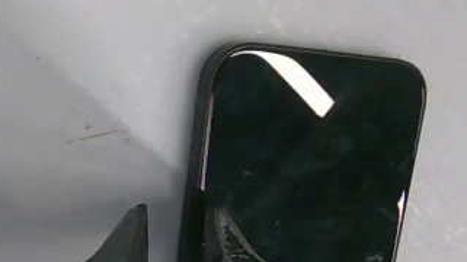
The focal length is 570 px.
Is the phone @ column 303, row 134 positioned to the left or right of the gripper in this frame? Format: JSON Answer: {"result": "right"}
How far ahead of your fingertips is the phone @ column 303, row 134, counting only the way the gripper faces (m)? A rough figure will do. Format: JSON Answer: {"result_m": 0.02}
